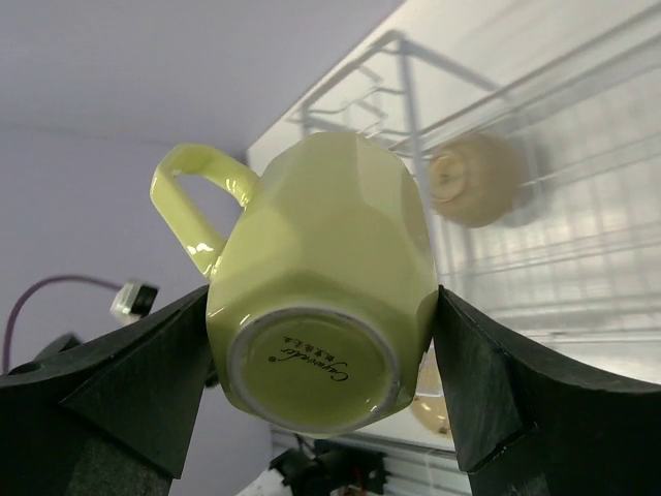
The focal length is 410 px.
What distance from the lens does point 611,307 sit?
16.95 inches

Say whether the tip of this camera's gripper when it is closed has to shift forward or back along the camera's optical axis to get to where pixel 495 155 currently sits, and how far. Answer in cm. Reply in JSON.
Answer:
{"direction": "forward", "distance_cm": 30.4}

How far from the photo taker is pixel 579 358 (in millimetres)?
456

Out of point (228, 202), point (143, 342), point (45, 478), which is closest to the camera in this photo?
point (45, 478)

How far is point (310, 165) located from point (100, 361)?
9.1 cm

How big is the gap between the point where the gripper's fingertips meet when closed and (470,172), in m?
0.347

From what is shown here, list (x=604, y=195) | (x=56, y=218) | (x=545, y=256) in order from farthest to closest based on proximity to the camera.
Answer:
1. (x=56, y=218)
2. (x=545, y=256)
3. (x=604, y=195)

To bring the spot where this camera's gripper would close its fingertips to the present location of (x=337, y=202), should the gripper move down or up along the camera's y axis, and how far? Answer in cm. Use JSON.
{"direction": "up", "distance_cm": 3.2}

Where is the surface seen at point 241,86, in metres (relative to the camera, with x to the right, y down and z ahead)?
(-0.199, -0.326, 0.827)

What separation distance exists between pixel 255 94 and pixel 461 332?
853 millimetres

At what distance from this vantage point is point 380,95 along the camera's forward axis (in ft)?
2.311

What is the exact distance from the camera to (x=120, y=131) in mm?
927

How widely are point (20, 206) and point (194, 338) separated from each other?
0.915 metres

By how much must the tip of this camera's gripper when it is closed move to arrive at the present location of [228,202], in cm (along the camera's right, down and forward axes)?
(-29.0, -13.7, 94.5)

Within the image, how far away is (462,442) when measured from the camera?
4.44 inches

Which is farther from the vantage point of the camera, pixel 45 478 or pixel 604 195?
pixel 604 195

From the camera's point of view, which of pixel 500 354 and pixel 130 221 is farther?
pixel 130 221

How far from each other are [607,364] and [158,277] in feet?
2.853

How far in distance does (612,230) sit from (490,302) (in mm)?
171

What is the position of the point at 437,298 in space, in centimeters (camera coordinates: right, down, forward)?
(3.3, 1.7, 13.4)

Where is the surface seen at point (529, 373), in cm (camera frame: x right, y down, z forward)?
(3.5, 2.3, 7.4)

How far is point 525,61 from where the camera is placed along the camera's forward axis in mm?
503

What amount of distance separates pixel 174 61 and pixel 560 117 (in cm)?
63.7

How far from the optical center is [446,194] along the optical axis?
468mm

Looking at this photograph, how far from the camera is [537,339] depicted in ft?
1.618

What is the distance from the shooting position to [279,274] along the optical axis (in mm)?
103

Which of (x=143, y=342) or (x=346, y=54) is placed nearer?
(x=143, y=342)
